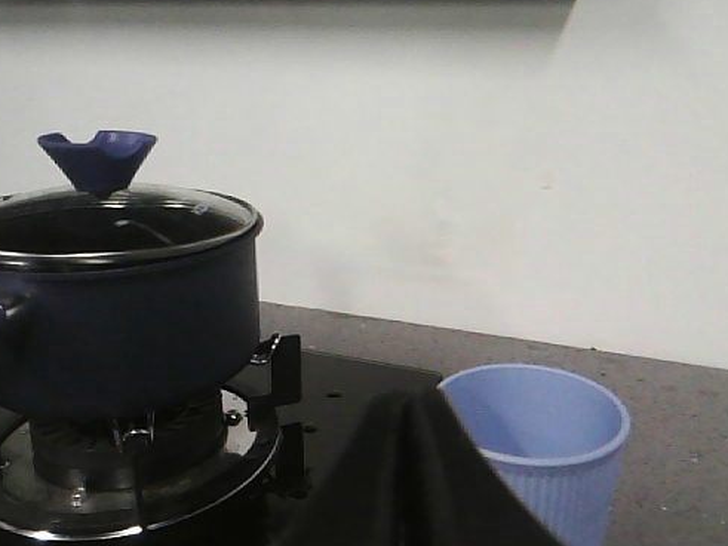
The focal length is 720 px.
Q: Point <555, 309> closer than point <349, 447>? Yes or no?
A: no
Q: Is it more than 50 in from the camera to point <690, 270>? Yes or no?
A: no
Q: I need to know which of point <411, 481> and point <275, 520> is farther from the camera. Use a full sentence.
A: Depth comparison of point <411, 481> and point <275, 520>: the farther is point <275, 520>.
